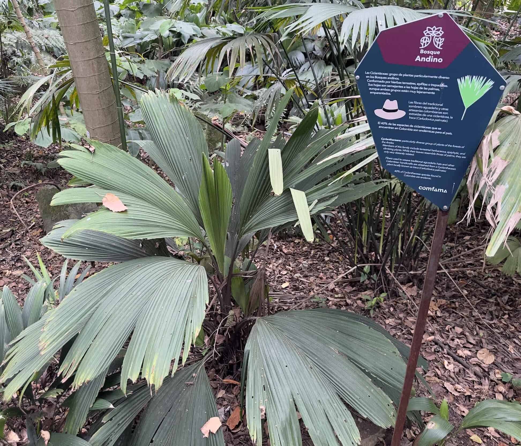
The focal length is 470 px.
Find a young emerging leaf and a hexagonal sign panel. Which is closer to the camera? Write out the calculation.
Young emerging leaf: at (216, 206), depth ≈ 155.3 cm
Hexagonal sign panel: at (428, 103), depth ≈ 115.9 cm
Comparison: 115.9 < 155.3
Closer: hexagonal sign panel
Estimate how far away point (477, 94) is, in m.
1.119
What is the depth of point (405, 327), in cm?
232.5
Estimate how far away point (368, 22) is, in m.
1.530
